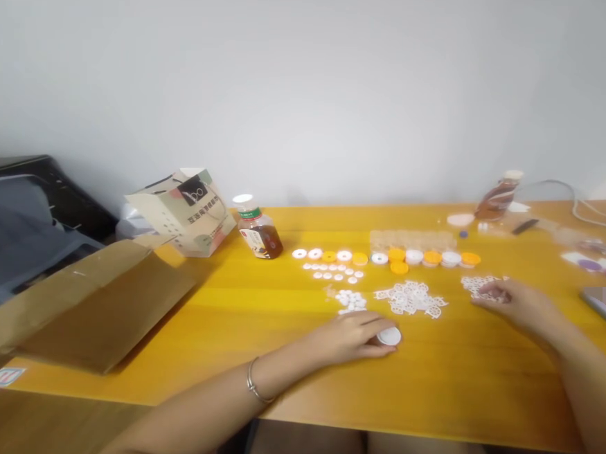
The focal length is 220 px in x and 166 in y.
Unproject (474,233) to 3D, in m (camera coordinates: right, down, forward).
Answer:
(0.410, 0.020, 0.486)

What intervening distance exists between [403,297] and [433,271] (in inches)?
4.09

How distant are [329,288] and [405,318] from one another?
0.468ft

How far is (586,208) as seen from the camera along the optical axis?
1.707ft

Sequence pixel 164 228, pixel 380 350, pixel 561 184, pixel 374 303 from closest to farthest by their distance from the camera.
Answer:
pixel 380 350
pixel 374 303
pixel 164 228
pixel 561 184

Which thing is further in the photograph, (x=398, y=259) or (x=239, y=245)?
(x=239, y=245)

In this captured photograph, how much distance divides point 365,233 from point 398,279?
0.565 ft

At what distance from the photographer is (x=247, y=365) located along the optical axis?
290 millimetres

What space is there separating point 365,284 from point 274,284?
0.590 feet

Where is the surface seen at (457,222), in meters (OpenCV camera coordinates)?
(0.400, -0.015, 0.532)

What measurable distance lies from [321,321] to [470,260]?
1.081 ft

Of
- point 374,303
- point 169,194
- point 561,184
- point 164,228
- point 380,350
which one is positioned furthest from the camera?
point 561,184

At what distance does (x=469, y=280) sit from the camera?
0.386m

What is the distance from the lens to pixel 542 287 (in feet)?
1.169

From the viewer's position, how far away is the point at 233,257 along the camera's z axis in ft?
1.789

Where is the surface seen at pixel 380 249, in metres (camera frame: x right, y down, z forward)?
(0.177, 0.068, 0.486)

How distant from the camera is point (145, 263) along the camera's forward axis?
39.5 cm

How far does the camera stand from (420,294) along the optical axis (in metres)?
0.369

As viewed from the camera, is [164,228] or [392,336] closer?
[392,336]

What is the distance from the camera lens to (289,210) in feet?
2.270

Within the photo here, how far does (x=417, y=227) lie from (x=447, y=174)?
0.932 metres

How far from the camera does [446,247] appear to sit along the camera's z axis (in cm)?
45.8

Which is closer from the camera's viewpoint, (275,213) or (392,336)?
(392,336)
